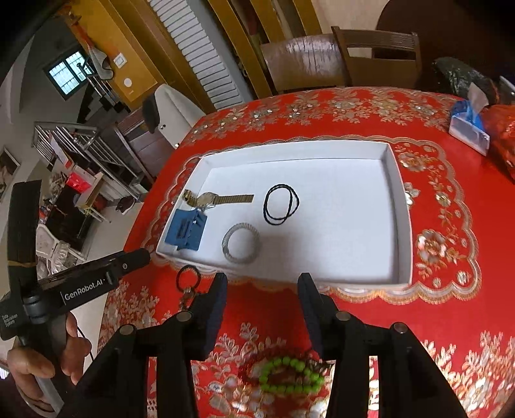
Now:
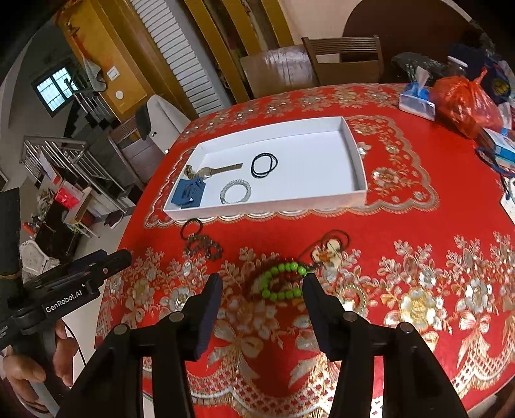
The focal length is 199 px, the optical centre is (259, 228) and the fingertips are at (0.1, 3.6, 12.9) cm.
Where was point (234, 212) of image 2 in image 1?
[238, 273]
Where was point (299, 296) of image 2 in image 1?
[299, 393]
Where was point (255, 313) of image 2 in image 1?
[252, 397]
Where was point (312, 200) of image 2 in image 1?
[337, 281]
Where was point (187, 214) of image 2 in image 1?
[183, 261]
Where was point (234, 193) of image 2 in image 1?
[239, 242]
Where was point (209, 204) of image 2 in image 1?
[208, 254]
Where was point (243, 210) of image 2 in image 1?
[248, 275]
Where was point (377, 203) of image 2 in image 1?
[414, 288]
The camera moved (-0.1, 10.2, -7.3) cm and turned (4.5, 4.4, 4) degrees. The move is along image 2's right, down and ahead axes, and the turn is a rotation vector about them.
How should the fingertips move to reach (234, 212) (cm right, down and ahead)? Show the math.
In image 1: (238, 273)
Lens distortion: small
Corrected for the turn = (238, 273) rotated by (-4.5, -4.4, -4) degrees = (226, 292)
Disparity in y = 292 - 212 = 80 px
Pixels from centre = 292 - 228 = 64 px
Depth = (focal length * move down - pixels from centre * move ahead) / disparity = (199 * 10.2 - 64 * (-7.3)) / 80 = (2029.8 - (-467.2)) / 80 = 2497 / 80 = 31.2 cm
Right of the camera = (x - centre x) * depth / focal length = (234 - 259) * 31.2 / 199 = -3.9 cm
Down from the camera = (y - centre y) * depth / focal length = (212 - 228) * 31.2 / 199 = -2.5 cm
From the fingertips = (right, down, depth) - fingertips = (-3.9, -2.5, 31.2) - (0.1, 3.6, 12.9) = (-4.0, -6.1, 18.3) cm
If I closed now, would that point be between the fingertips? no
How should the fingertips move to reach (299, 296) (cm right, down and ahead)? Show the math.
In image 1: (299, 393)
Lens distortion: too large to triangulate
Depth by eye: about 21.6 cm
Right of the camera: about 4.5 cm
Down from the camera: about 7.9 cm
From the fingertips = (right, down, depth) - fingertips = (4.5, 7.9, 21.6) - (0.1, 3.6, 12.9) = (4.4, 4.3, 8.7) cm
If I closed now, would that point be between the fingertips? no
